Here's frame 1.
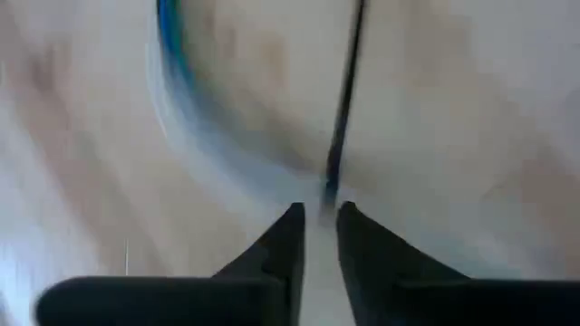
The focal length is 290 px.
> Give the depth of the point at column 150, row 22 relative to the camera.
About 15.3 centimetres
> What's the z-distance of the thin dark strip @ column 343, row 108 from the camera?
About 13.7 centimetres
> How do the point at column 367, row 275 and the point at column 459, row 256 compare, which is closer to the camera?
The point at column 367, row 275
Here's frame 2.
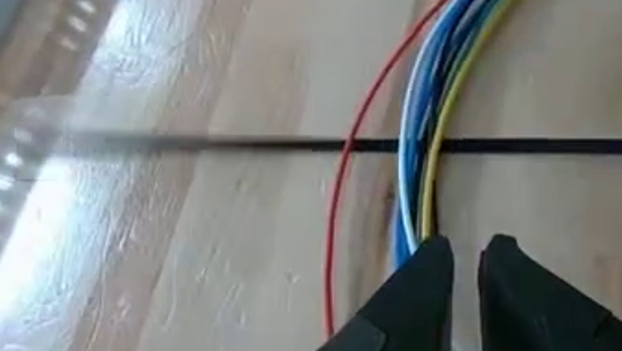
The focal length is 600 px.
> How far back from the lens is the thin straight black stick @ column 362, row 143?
About 21.4 centimetres
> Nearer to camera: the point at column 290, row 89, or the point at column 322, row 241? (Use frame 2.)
The point at column 322, row 241
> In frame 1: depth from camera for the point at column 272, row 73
About 14.2 centimetres
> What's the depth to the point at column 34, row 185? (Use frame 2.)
About 28.3 centimetres
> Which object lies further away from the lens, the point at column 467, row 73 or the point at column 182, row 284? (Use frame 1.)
The point at column 467, row 73
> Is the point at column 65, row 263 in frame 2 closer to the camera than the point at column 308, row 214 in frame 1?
Nope
